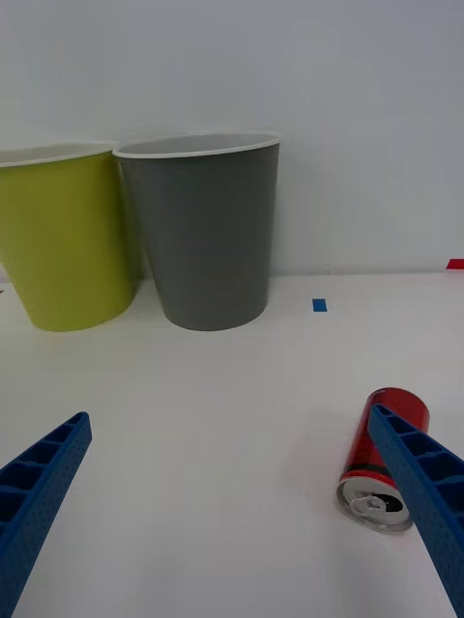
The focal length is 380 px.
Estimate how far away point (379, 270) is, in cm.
63.9
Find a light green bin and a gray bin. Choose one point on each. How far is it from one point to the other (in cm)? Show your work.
Light green bin: pixel (61, 237), depth ~ 46.2 cm
Gray bin: pixel (204, 232), depth ~ 43.0 cm
Difference across the image ~ 17.7 cm
Depth difference = 46.2 - 43.0 = 3.2 cm
Distance = sqrt(difference across the image**2 + depth difference**2) = sqrt(17.7**2 + 3.2**2) = 18.0 cm
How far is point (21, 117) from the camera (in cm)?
55.8
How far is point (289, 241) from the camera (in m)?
0.627
